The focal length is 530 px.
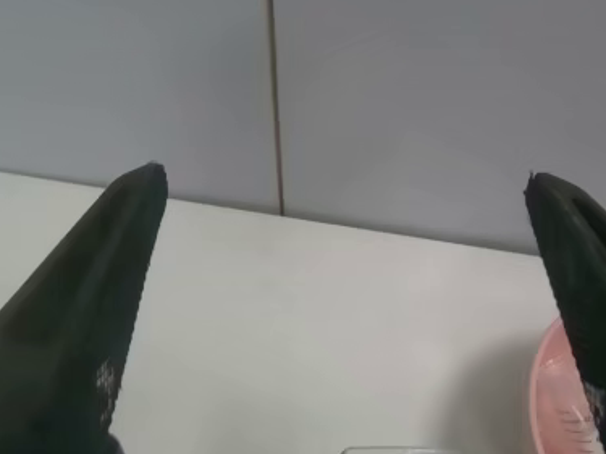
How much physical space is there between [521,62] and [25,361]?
258 millimetres

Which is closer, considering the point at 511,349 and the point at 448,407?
the point at 448,407

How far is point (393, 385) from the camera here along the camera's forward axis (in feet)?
1.005

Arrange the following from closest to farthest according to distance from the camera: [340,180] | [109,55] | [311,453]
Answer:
[311,453] → [109,55] → [340,180]

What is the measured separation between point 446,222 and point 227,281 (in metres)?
0.155

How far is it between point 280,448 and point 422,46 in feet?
0.735

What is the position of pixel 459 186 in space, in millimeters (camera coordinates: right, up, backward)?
(100, 26, -334)

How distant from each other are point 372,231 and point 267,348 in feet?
0.373

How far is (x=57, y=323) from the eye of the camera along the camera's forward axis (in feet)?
0.262

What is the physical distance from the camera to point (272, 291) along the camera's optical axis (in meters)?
0.347

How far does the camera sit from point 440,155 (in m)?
0.317

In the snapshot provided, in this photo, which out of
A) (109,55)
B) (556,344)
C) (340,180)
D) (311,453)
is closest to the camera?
(556,344)

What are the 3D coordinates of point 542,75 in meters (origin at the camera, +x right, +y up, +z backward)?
(0.121, 0.077, -0.262)

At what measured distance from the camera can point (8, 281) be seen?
35.3 cm

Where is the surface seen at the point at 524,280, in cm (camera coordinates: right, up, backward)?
(14.7, -3.5, -34.9)

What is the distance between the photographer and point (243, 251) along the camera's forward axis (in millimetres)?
367

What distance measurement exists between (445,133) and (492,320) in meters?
0.122

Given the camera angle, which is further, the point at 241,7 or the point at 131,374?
the point at 131,374

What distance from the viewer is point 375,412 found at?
29.7 cm

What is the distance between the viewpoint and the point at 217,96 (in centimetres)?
31.4

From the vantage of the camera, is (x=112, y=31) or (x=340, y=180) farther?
(x=340, y=180)

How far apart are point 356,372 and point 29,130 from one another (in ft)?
0.923

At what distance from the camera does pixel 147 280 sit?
0.353 metres
